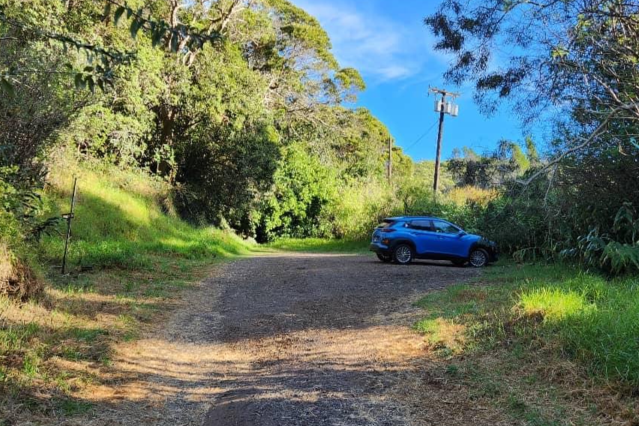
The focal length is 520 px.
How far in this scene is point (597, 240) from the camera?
10.2m

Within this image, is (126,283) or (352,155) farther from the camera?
(352,155)

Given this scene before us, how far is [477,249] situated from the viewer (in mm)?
16776

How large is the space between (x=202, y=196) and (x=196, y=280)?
13.3 meters

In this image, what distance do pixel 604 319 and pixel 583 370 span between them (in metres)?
0.99

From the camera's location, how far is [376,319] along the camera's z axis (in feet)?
28.0

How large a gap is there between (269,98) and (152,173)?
9.69m

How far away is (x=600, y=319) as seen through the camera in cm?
589

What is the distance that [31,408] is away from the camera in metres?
4.41

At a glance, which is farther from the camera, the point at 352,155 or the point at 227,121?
the point at 352,155

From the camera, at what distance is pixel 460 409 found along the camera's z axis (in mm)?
4885

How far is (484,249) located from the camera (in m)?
16.7

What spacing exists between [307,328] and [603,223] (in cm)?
723

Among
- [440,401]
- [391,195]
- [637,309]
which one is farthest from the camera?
[391,195]

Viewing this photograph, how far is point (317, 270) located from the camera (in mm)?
14580

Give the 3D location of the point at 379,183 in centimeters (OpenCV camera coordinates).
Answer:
(375, -188, 3280)

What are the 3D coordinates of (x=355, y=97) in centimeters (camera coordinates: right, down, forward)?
(252, -823, 3675)

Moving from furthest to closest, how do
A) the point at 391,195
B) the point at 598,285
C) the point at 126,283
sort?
the point at 391,195 → the point at 126,283 → the point at 598,285

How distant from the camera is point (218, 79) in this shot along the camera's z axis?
76.9ft

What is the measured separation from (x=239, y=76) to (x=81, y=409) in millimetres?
21575

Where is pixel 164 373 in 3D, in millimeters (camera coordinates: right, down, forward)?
(-1777, 1834, 5963)

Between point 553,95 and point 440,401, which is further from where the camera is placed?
point 553,95

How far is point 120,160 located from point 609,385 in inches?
751
